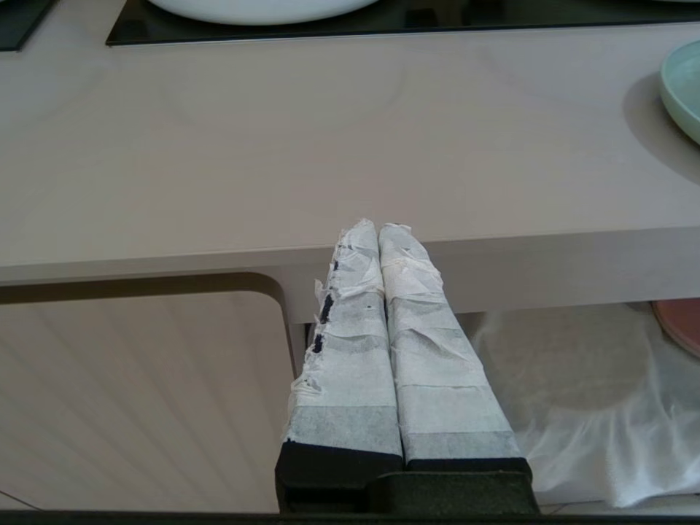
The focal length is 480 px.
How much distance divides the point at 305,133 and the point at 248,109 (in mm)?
59

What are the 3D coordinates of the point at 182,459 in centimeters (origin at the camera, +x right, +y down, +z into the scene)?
(-19.4, 22.8, 54.1)

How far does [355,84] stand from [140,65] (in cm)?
19.7

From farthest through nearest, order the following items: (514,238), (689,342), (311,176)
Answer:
(689,342) → (311,176) → (514,238)

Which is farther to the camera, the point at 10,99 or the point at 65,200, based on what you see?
the point at 10,99

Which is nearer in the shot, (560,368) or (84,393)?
(84,393)

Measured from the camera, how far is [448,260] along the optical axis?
0.308 meters

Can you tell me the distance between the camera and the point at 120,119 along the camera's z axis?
14.89 inches

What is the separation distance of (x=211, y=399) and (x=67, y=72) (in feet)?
1.061

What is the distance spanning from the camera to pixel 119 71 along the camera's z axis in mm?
422

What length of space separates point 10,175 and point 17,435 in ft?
0.934

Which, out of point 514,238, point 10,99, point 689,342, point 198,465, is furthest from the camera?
point 689,342

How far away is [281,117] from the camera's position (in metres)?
0.378

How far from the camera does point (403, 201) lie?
31.8cm

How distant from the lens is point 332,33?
46.1cm

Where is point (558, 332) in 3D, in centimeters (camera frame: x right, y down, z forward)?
(32.5, 11.0, 74.7)

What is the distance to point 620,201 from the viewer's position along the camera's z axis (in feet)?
1.045

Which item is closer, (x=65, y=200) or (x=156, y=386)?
(x=65, y=200)

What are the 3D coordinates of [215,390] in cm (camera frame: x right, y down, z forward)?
(-11.8, 11.2, 41.3)

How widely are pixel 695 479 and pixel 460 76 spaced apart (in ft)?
2.402

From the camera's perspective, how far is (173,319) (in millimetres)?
332

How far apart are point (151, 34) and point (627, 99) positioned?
0.435m

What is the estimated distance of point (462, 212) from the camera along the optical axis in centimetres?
31.1
